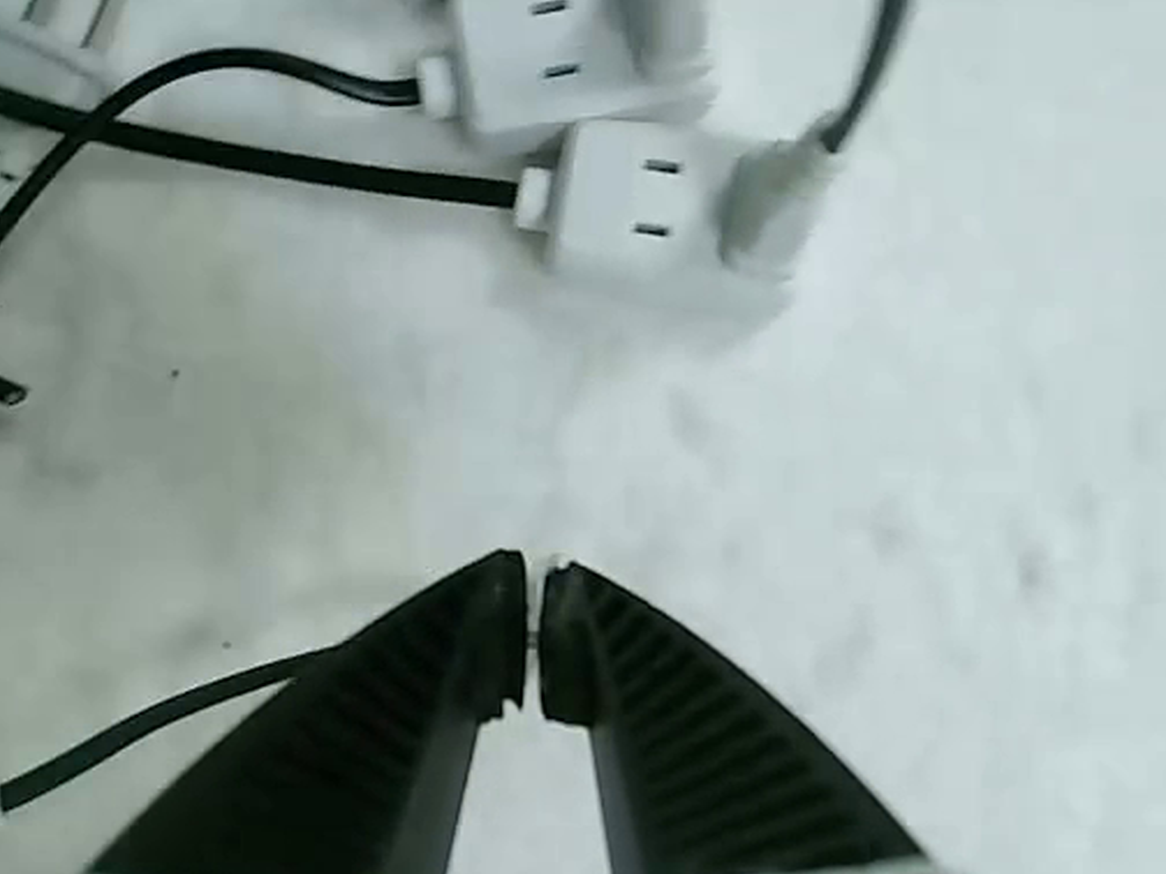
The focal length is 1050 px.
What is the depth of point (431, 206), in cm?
21.0
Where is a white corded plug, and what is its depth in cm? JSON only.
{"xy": [683, 218], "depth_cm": 18.9}
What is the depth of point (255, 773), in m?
0.095
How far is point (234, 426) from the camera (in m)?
0.208
